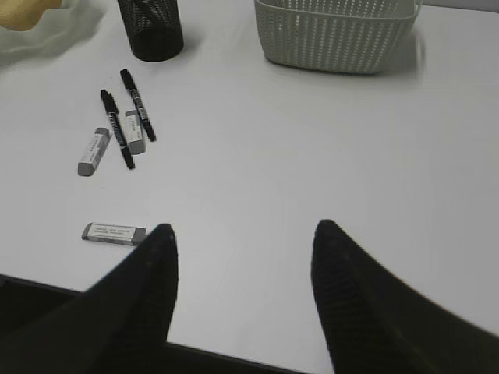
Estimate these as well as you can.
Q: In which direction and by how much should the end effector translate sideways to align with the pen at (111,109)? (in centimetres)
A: Left 16 cm
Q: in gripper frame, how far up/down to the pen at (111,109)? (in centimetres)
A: Down 5 cm
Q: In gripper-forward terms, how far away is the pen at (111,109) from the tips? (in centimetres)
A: 36 cm
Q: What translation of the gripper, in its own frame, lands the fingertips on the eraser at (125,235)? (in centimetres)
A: Left 11 cm / down 13 cm / forward 20 cm
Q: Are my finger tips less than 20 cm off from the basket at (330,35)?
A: No
